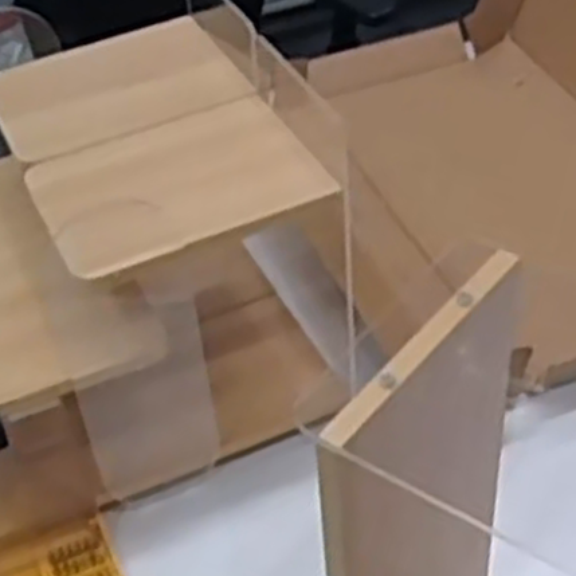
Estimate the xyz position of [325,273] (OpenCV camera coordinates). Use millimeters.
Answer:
(34, -13, 954)

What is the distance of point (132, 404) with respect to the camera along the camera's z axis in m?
0.865

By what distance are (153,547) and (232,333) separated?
0.218 metres

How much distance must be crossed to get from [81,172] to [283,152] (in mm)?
153

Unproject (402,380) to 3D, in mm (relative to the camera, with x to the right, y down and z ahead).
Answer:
(50, 41, 467)

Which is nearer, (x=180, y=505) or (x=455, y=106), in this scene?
(x=180, y=505)

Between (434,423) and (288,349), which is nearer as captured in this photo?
(434,423)

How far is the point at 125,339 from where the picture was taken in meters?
0.770

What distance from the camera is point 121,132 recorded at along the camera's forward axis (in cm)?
83.5

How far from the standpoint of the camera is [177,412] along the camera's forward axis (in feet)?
2.868

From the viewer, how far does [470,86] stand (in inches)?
50.20

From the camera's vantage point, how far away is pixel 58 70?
35.40 inches

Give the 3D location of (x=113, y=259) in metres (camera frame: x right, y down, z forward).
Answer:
(-0.119, -0.019, 0.712)

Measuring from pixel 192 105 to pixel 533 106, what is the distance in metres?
0.518

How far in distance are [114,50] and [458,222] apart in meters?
0.405

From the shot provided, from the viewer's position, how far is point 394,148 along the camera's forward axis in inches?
46.80

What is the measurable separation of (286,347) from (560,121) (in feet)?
1.515

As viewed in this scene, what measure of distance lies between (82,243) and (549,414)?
429 millimetres

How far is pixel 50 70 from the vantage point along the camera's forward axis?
0.902m

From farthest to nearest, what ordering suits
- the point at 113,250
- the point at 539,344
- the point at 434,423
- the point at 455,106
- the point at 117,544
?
the point at 455,106 → the point at 539,344 → the point at 117,544 → the point at 113,250 → the point at 434,423

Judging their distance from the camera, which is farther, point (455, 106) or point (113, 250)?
point (455, 106)

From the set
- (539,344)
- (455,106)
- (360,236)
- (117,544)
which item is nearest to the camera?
(117,544)

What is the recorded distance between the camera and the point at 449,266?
1064 millimetres
